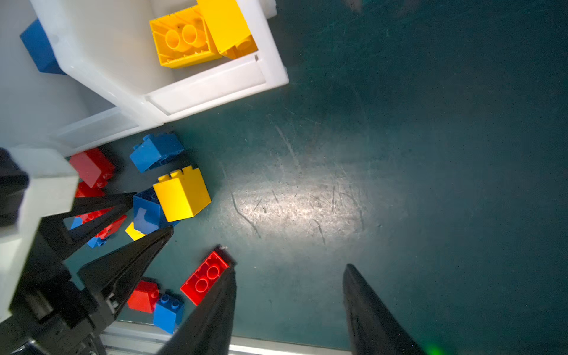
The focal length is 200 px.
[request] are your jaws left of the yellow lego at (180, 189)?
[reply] No.
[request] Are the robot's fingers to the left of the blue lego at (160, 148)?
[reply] No.
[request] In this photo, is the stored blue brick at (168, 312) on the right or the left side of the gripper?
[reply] Left.
